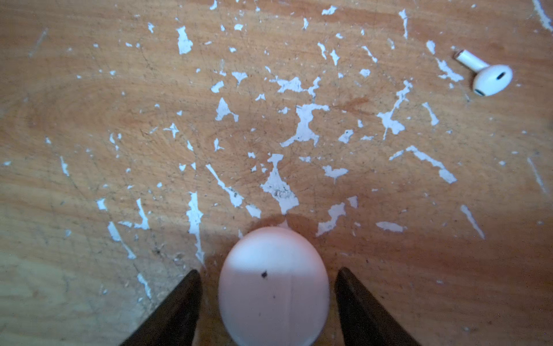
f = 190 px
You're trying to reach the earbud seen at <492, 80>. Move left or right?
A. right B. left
A
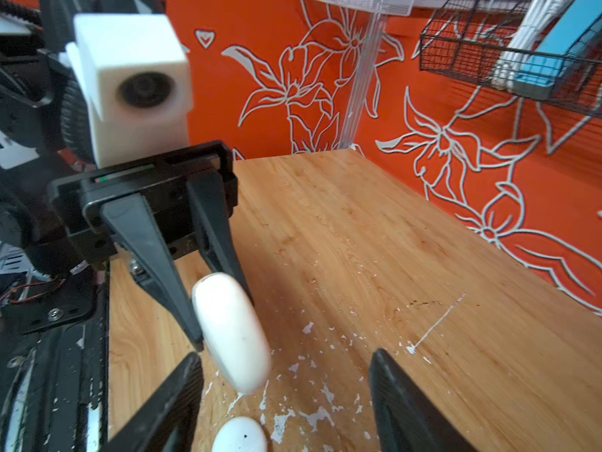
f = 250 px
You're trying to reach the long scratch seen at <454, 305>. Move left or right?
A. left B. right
B
